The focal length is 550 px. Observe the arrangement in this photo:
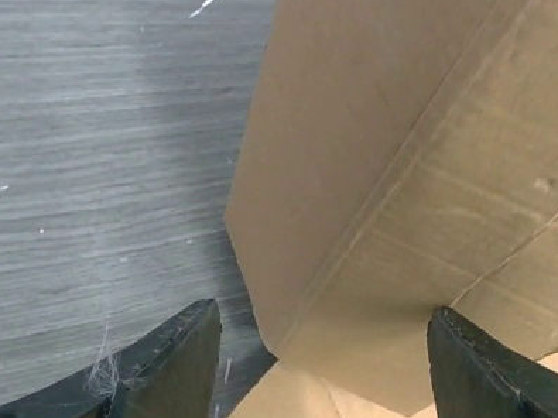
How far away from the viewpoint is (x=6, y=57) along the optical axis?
9.50 inches

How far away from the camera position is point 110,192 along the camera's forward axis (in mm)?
240

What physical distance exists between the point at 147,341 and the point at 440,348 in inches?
2.65

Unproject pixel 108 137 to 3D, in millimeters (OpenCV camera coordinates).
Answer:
(-72, -30, 245)

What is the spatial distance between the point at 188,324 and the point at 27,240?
12.7 cm

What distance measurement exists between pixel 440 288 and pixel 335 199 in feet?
0.11

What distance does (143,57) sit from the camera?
260 millimetres

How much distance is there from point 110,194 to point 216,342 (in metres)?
0.11

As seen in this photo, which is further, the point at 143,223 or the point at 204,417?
the point at 143,223

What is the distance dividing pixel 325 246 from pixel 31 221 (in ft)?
0.45

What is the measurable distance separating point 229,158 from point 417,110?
16.4 cm

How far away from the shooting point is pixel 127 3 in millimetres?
264

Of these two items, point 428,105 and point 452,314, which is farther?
point 452,314

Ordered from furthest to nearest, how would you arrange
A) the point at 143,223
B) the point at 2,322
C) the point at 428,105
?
the point at 143,223
the point at 2,322
the point at 428,105

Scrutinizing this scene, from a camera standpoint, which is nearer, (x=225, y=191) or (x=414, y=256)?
(x=414, y=256)

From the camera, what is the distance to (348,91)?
0.12 meters

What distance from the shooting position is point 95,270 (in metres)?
0.23

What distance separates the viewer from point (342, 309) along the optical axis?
0.16 metres

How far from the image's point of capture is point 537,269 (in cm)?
11.7

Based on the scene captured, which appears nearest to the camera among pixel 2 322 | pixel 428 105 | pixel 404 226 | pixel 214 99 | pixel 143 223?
pixel 428 105

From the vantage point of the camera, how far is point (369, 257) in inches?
5.29

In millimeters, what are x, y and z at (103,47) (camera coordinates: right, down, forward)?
(-77, -71, 255)

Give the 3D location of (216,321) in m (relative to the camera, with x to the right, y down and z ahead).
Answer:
(-0.017, 0.030, 0.149)
